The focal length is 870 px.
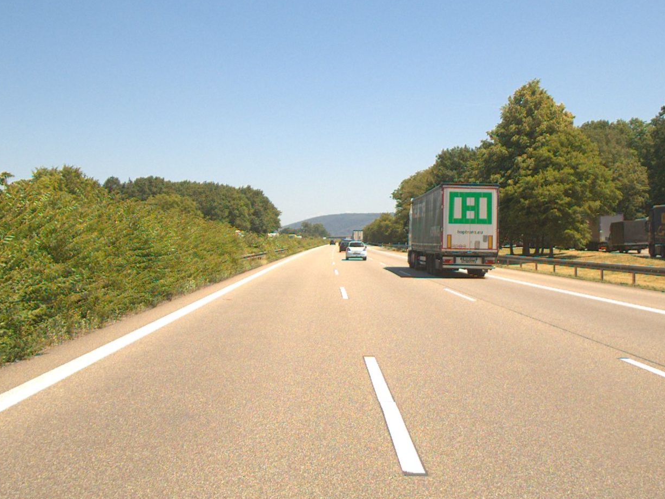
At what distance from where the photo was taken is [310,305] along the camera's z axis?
2063 cm

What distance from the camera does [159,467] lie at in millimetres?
6098

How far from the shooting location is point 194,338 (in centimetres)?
1382

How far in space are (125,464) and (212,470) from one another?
0.62 m

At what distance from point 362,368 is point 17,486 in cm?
556

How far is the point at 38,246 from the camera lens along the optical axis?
1341cm

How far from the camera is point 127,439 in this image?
268 inches

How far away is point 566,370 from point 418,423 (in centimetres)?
375

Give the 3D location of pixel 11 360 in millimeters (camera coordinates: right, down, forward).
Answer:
(-4026, 1327, 11114)

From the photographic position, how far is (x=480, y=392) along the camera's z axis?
356 inches

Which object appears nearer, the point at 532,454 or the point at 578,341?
the point at 532,454

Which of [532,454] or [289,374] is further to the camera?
[289,374]

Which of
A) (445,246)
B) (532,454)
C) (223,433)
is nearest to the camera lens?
(532,454)

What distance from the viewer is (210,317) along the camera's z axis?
1767cm

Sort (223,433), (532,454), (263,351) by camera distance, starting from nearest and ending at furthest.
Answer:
(532,454) → (223,433) → (263,351)

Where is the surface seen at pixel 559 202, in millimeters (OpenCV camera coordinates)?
(19832, -3907, 75500)

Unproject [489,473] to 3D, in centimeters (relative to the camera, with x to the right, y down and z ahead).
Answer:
(108, 147, 599)

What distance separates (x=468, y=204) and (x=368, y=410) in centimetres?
2994

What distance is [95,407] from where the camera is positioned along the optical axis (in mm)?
8130

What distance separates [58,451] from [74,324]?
783 cm

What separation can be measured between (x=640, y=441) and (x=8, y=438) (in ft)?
16.2

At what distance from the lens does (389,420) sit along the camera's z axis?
7691mm

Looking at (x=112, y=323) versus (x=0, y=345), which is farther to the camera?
(x=112, y=323)
